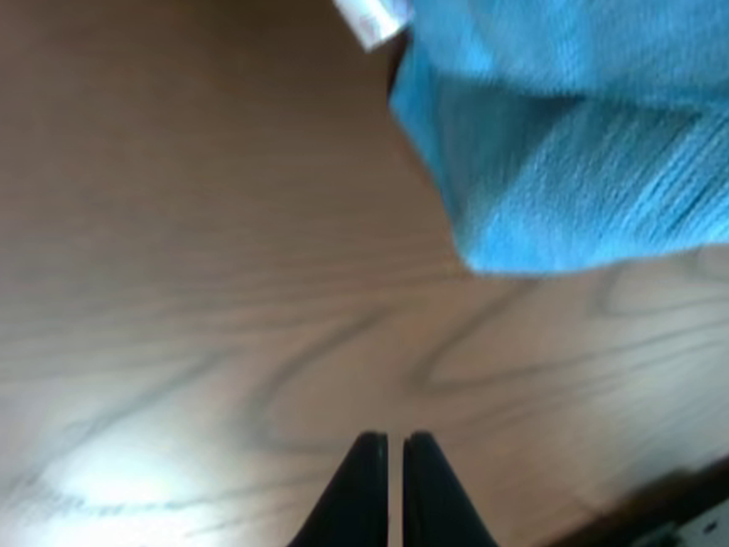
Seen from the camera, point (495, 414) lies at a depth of 33.7 centimeters.
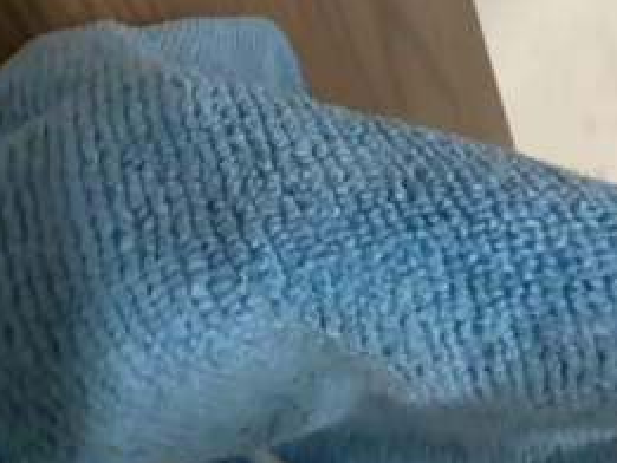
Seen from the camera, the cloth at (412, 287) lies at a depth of 8.2 centimeters.
